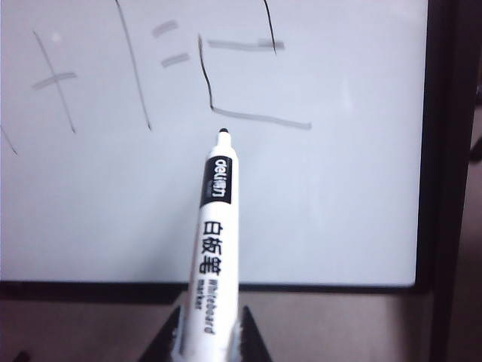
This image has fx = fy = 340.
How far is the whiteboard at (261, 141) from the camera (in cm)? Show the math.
Physical size ≈ 46.7 cm
Edges: (10, 138), (421, 143)
Size in the image = sqrt((421 - 10)^2 + (143 - 138)^2) = 411 px
Distance from the camera = focal length * physical size / size in the image = 340 * 46.7 / 411 = 38.6 cm
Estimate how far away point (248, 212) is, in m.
0.41
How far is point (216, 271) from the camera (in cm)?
10.0
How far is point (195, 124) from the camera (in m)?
0.37
